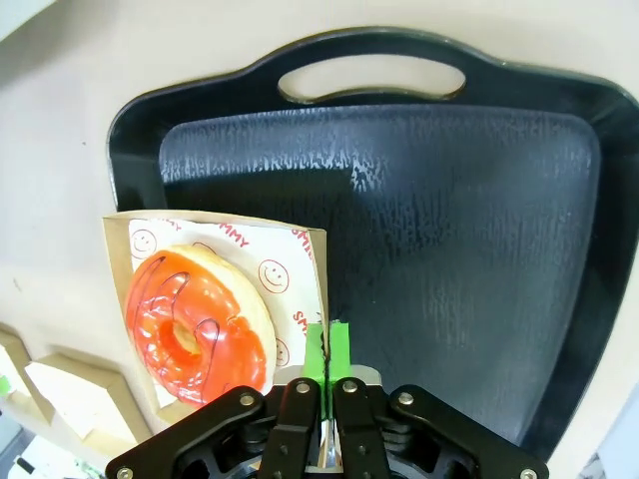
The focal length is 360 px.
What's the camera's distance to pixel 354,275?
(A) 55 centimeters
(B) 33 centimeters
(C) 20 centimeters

C

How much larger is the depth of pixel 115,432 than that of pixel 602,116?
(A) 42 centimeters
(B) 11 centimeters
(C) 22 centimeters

C

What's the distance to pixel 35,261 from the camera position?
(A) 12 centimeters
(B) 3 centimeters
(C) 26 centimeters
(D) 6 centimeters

C

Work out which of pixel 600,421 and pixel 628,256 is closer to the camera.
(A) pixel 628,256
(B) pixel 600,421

A

